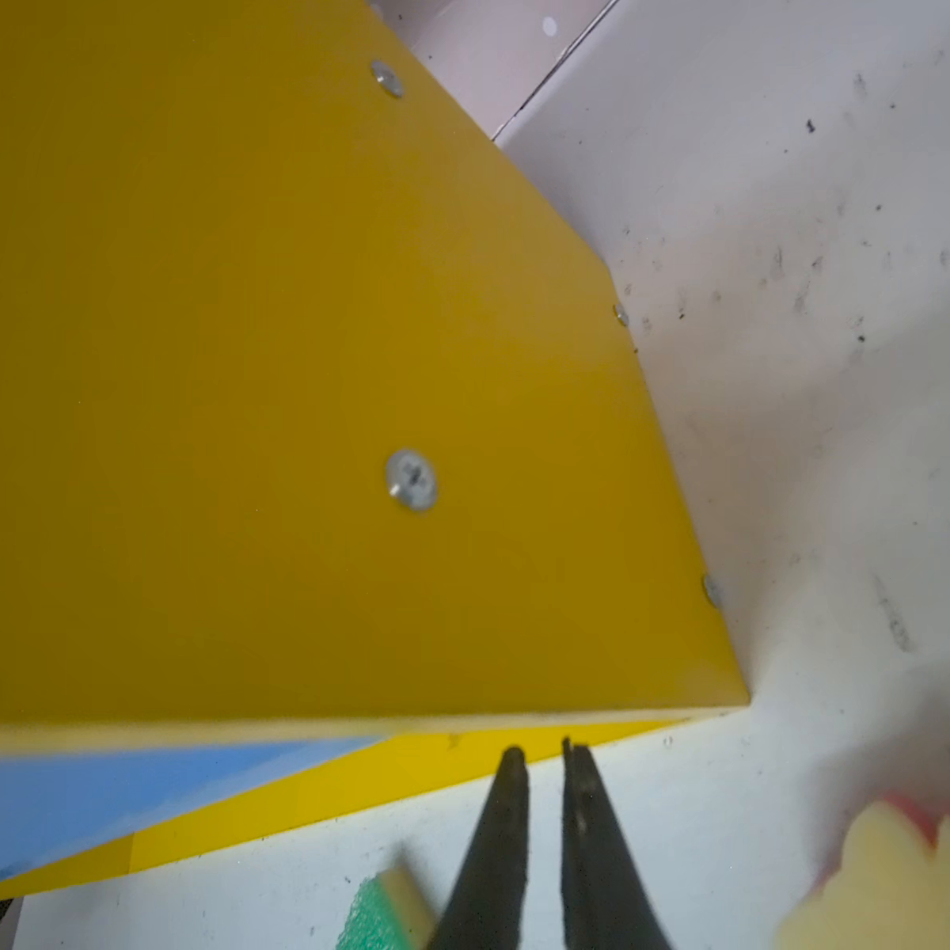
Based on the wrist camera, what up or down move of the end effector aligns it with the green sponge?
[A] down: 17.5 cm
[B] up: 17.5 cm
A
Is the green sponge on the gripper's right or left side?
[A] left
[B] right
A
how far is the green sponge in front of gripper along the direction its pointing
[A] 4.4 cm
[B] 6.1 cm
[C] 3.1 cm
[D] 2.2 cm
B
